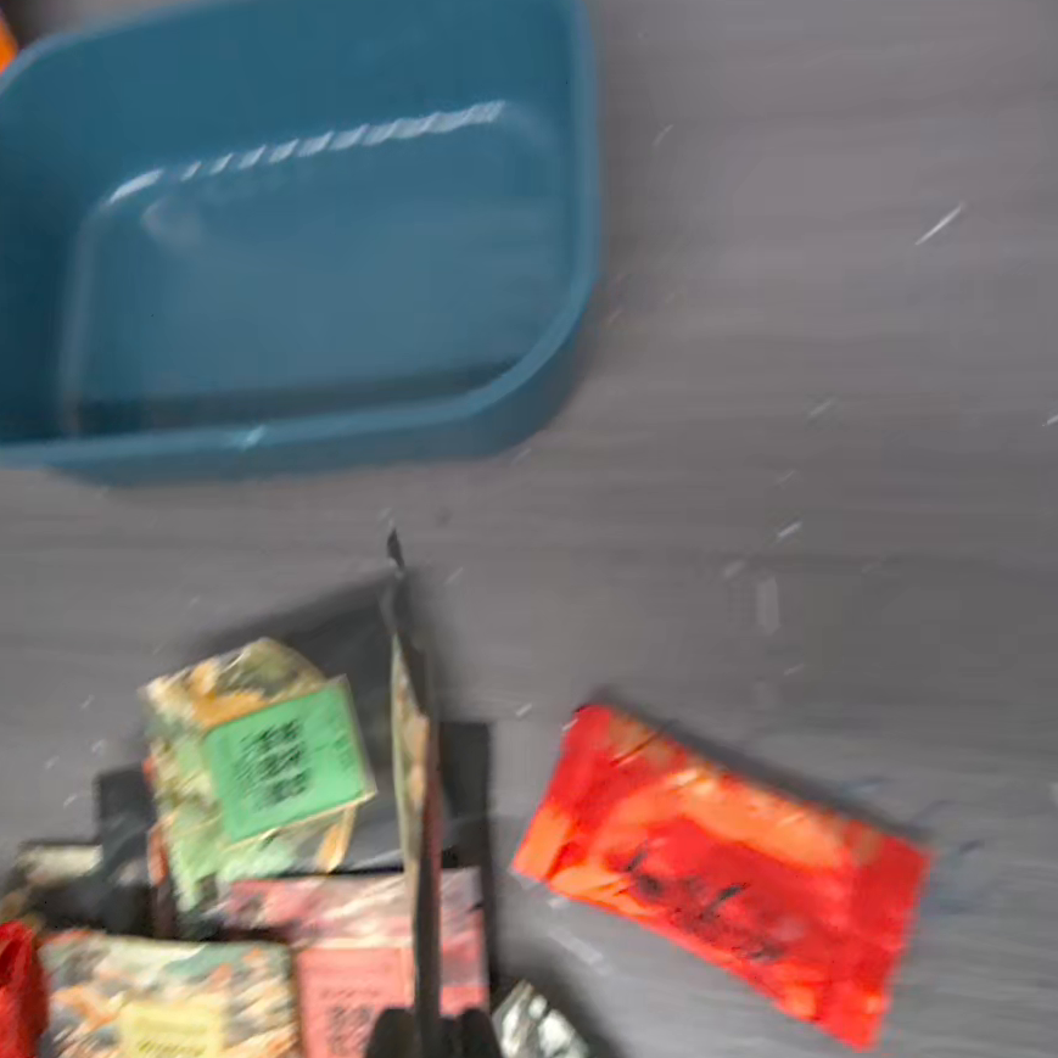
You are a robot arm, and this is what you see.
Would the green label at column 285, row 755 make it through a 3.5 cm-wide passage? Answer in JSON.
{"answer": false}
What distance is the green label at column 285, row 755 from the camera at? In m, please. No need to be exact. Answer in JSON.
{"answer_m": 0.27}
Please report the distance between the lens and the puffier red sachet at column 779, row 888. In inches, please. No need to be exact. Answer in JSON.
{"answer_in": 9}
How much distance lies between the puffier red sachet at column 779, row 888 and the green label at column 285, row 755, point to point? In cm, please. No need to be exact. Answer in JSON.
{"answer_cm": 15}
